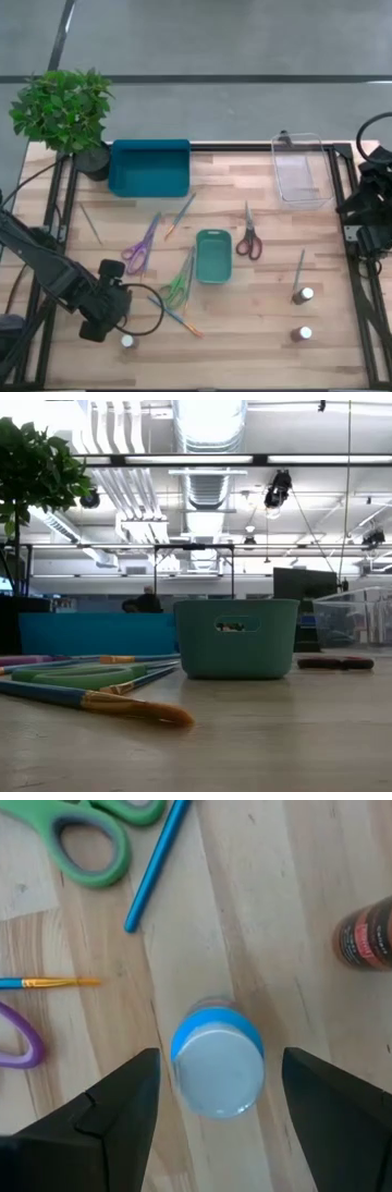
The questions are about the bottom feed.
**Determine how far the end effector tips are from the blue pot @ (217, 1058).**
0.007 m

